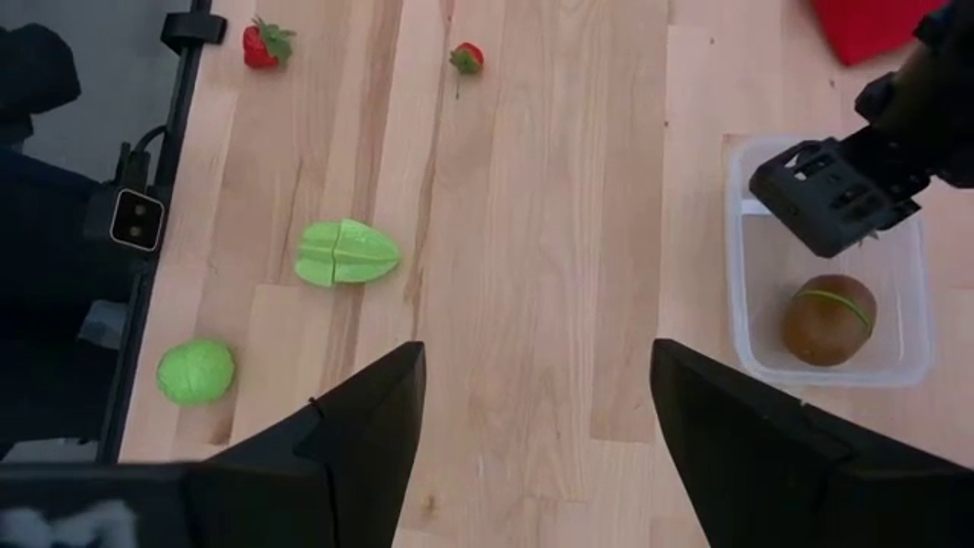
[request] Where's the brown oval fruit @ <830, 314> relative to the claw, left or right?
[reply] Right
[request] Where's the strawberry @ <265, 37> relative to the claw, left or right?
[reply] Left
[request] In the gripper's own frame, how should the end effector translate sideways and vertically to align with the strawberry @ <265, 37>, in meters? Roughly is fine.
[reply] 0.20 m to the left; 0.10 m up
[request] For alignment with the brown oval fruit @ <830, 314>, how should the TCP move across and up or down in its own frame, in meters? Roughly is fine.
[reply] 0.22 m to the right; 0.08 m down
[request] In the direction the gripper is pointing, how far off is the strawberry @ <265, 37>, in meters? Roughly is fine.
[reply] 0.36 m
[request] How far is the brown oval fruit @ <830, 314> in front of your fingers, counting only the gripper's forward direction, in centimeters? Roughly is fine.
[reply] 20 cm
